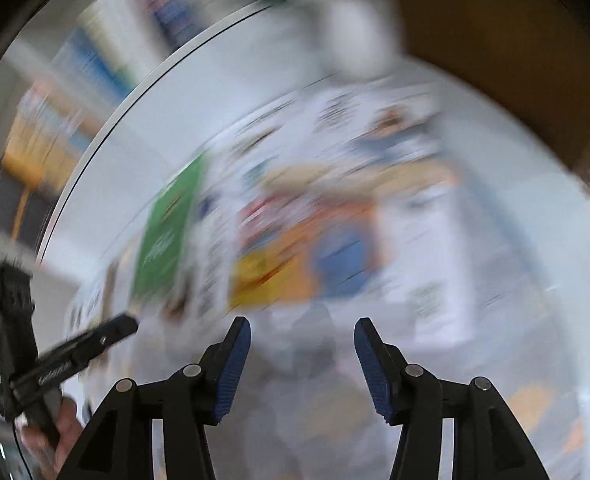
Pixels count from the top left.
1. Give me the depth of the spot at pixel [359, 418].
Maybe 13.2 cm.
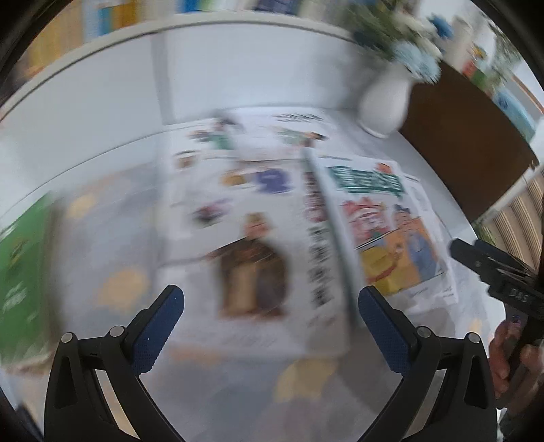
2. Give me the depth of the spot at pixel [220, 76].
Maybe 24.4 cm.
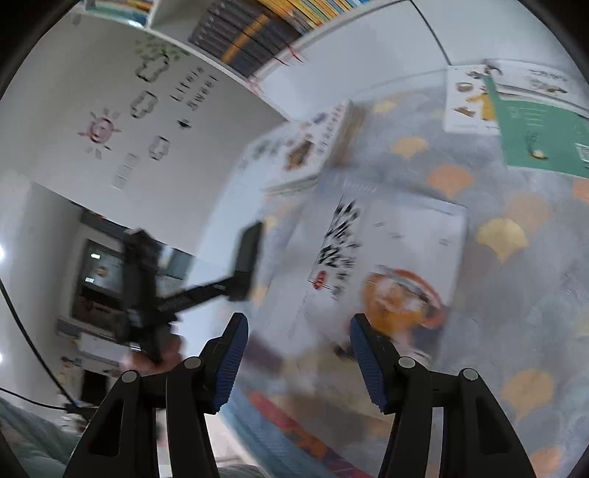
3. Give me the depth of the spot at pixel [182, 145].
Maybe 135.2 cm.
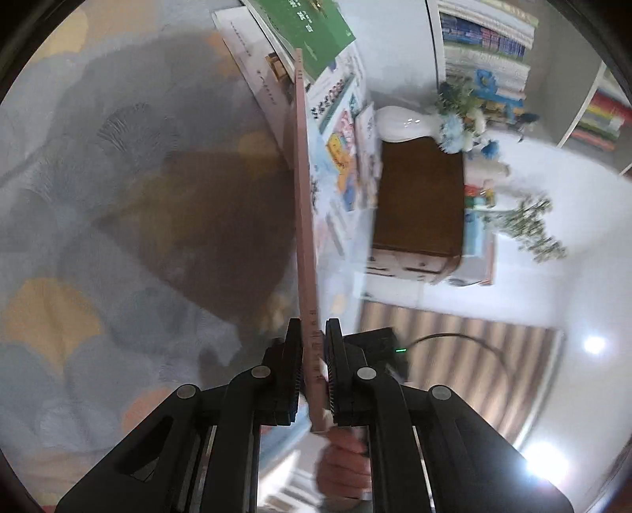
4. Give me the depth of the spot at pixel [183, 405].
Maybe 6.4 cm.
